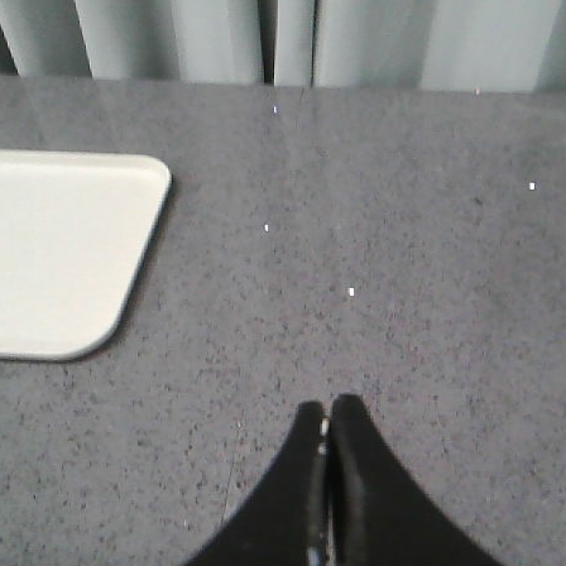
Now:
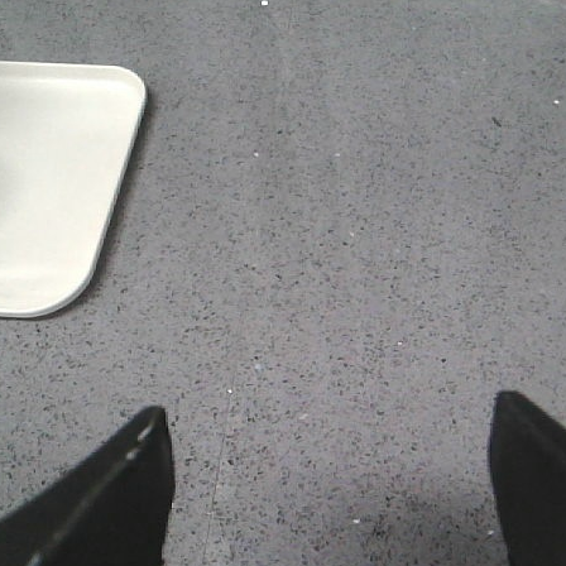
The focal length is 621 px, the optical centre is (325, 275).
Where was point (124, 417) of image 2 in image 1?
[142, 445]
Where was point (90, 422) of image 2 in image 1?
[110, 451]
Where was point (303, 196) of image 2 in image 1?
[307, 261]
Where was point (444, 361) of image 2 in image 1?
[435, 399]
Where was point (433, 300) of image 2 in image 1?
[425, 346]
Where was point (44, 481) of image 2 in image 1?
[66, 503]
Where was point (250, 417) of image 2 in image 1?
[258, 446]
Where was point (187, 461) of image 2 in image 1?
[199, 485]
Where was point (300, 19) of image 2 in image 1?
[305, 121]
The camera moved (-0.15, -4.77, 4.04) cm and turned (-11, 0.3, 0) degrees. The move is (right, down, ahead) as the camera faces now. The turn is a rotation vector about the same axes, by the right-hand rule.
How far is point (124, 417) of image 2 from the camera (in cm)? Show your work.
In image 1: (142, 445)
Lens distortion: small
Corrected for the turn = (142, 445) rotated by (11, -0.3, 0) degrees = (145, 322)
Disparity in y = 322 - 417 = -95 px
Pixels from centre = 322 - 275 = 47 px
Depth = (focal length * move down - pixels from centre * move ahead) / disparity = (621 * (-4.77) - 47 * 4.04) / (-95) = (-2962.17 - 189.88) / (-95) = -3152.05 / (-95) = 33.2 cm
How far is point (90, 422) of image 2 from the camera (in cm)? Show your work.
In image 1: (110, 451)
Lens distortion: small
Corrected for the turn = (110, 451) rotated by (11, -0.3, 0) degrees = (114, 328)
Disparity in y = 328 - 422 = -94 px
Pixels from centre = 328 - 275 = 53 px
Depth = (focal length * move down - pixels from centre * move ahead) / disparity = (621 * (-4.77) - 53 * 4.04) / (-94) = (-2962.17 - 214.12) / (-94) = -3176.29 / (-94) = 33.8 cm
